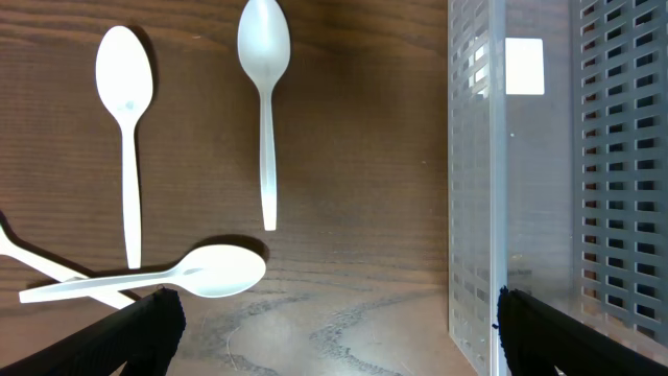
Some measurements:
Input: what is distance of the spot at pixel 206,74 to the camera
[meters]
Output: 0.248 meters.
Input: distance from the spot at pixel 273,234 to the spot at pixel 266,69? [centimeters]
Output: 12.1 centimeters.
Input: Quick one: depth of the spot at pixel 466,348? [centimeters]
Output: 23.2 centimeters.
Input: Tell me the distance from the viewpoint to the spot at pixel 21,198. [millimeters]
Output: 236 millimeters.
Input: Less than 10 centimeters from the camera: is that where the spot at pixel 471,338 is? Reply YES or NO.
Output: NO.
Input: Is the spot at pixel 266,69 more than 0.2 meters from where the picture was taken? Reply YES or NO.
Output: YES.
